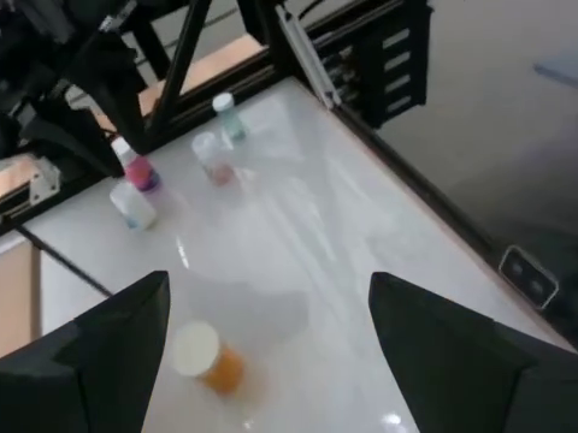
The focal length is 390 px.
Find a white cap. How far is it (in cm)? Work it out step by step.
Position in the image: (196, 342)
Edges: (191, 375), (202, 321)
Apparent size = √((202 − 191)² + (375 − 321)²) = 55 px
Real size ≈ 4.3 cm
Depth = focal length × real size ÷ apparent size = 390 × 4.3 ÷ 55 = 30.5 cm
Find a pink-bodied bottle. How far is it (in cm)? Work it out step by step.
Position in the image: (142, 176)
Edges: (115, 139), (151, 189)
Apparent size = √((151 − 115)² + (189 − 139)²) = 62 px
Real size ≈ 8.1 cm
Depth = focal length × real size ÷ apparent size = 390 × 8.1 ÷ 62 = 51.0 cm
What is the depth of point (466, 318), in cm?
7.6
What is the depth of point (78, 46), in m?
0.26
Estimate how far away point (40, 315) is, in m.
0.29
